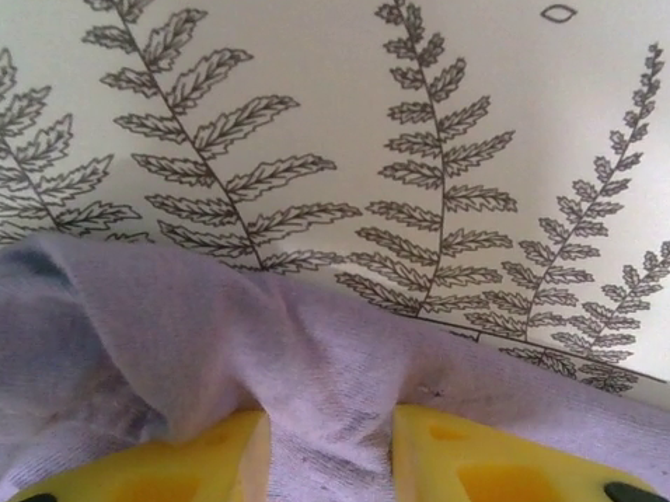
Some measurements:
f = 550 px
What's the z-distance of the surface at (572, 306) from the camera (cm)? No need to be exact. Approximately 9 centimetres.
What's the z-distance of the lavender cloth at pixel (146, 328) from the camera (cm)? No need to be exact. Approximately 7 centimetres.
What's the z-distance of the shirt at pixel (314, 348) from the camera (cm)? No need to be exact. Approximately 8 centimetres.
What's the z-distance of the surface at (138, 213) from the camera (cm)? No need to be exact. Approximately 7 centimetres.
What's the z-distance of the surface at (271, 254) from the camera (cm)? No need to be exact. Approximately 8 centimetres.
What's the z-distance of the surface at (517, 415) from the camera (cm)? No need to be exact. Approximately 10 centimetres.
